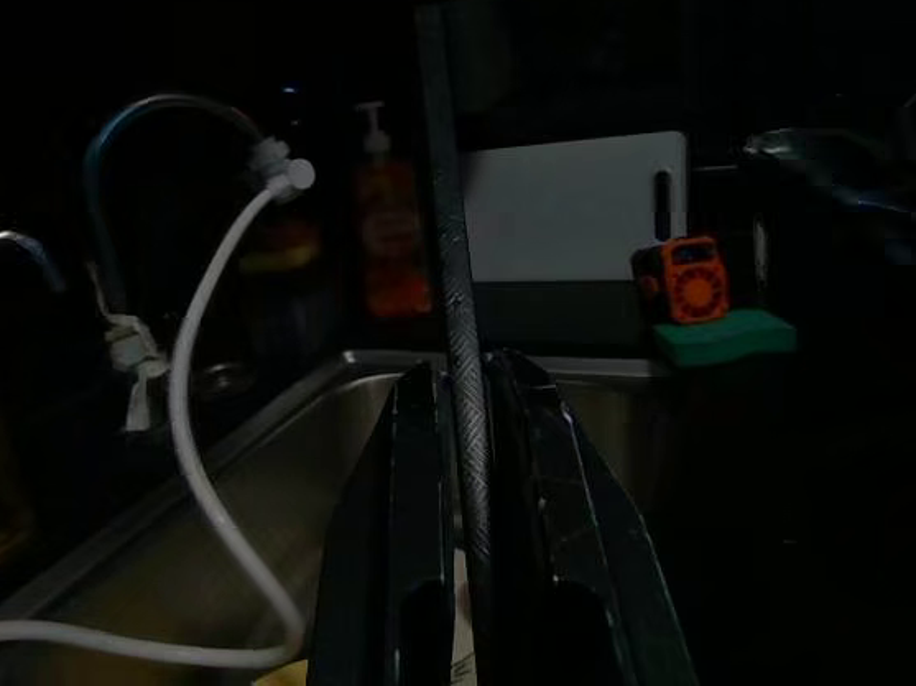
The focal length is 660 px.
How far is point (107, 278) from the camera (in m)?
0.54
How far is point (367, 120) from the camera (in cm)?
81.3
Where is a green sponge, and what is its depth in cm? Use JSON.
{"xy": [749, 331], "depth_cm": 60.7}
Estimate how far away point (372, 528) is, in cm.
7.4
